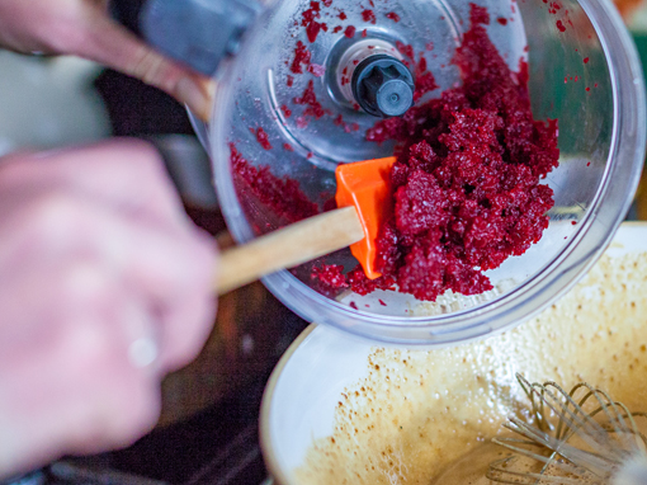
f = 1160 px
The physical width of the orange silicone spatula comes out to 5 cm.
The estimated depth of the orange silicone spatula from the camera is 63 cm.
